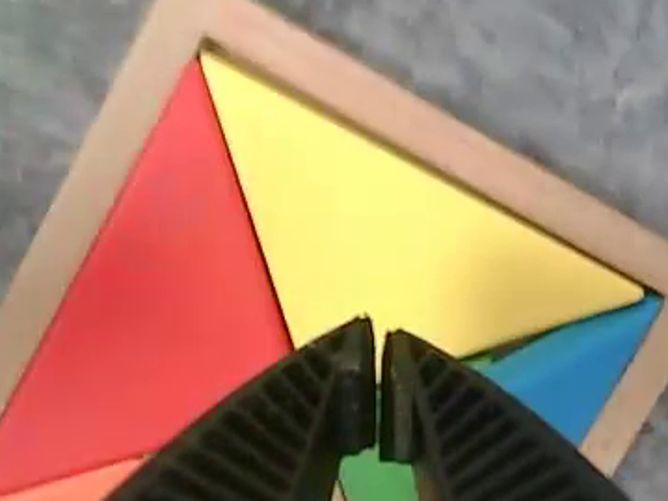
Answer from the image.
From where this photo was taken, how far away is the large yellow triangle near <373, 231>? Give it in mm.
The large yellow triangle near <373, 231> sits about 163mm away.

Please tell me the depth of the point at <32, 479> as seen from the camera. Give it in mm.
Somewhere near 173mm.

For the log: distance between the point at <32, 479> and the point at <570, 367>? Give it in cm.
Looks like 10.7cm.

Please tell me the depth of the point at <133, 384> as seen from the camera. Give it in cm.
I'd say 16.8cm.

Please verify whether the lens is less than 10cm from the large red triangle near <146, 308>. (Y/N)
N.

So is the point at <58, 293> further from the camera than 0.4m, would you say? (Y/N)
N.

